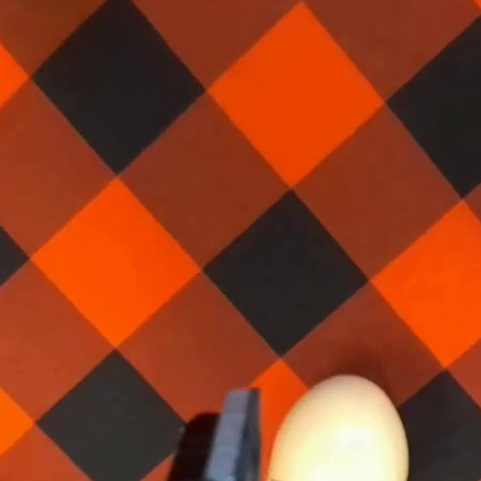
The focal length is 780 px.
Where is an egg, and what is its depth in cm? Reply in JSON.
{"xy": [340, 451], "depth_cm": 22.6}
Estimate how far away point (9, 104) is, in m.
0.247
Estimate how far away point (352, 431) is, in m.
0.227
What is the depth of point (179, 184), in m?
0.253
